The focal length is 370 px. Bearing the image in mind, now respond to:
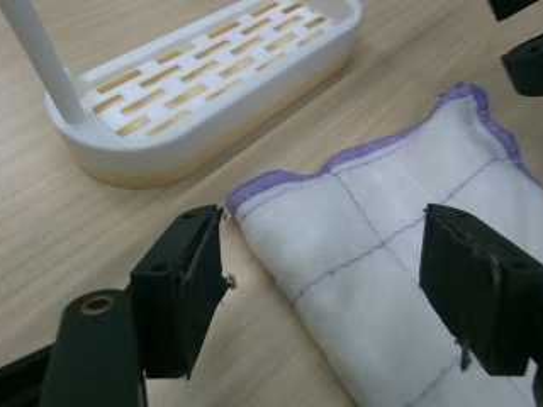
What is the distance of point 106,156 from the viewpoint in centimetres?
13.8

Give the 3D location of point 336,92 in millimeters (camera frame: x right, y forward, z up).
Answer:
(35, 194, 59)

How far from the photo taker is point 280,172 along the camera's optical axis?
0.159 metres

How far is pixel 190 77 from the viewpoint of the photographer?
0.576 ft

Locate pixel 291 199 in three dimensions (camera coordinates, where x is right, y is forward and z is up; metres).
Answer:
(0.008, 0.144, 0.002)

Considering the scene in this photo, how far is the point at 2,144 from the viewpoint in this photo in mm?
163

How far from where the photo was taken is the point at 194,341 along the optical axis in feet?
0.244

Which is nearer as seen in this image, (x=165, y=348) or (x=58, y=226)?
(x=165, y=348)

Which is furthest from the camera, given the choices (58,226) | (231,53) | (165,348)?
(231,53)

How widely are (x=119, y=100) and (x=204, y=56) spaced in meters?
0.047

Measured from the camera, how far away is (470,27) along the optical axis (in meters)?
0.238

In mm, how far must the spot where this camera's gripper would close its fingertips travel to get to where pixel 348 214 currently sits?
41

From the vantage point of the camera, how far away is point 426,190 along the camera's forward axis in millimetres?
158

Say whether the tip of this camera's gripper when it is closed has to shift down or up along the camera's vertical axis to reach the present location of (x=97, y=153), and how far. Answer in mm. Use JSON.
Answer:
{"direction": "up", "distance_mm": 26}

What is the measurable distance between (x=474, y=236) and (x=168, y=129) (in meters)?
0.110

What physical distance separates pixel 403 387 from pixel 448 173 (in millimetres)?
92

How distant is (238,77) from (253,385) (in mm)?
134

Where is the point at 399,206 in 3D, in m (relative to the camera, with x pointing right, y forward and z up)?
(0.055, 0.155, -0.001)

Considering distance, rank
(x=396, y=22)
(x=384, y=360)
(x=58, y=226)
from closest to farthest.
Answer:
(x=384, y=360)
(x=58, y=226)
(x=396, y=22)

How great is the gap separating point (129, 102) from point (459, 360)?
165 mm

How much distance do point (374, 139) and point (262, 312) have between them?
9.9 cm

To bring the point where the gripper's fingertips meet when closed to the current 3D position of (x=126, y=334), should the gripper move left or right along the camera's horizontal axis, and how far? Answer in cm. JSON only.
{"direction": "left", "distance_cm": 3.8}

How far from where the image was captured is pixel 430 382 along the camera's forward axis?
121mm

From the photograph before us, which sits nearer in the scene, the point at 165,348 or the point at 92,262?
the point at 165,348

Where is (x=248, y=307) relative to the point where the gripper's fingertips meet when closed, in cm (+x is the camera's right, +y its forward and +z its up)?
(-2.4, 1.9, -2.9)

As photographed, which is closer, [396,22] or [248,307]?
[248,307]

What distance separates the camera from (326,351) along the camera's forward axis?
0.124 m
